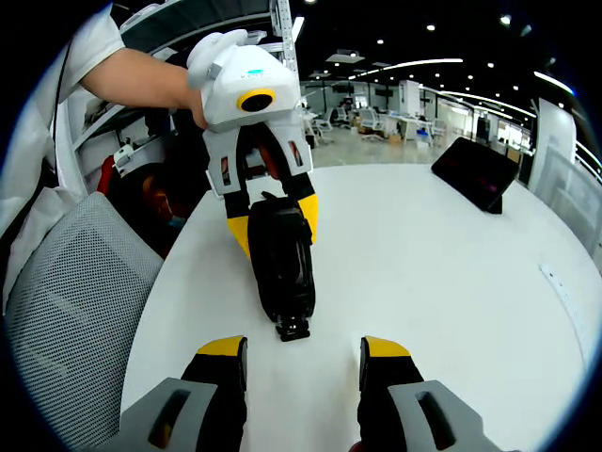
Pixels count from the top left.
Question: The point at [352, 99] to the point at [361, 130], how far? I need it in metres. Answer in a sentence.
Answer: The distance from the point at [352, 99] to the point at [361, 130] is 1.46 metres.

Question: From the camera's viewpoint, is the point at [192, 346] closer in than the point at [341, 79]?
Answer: yes

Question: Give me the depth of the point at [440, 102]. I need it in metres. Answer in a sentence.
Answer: The range from the camera to the point at [440, 102] is 3.44 metres.

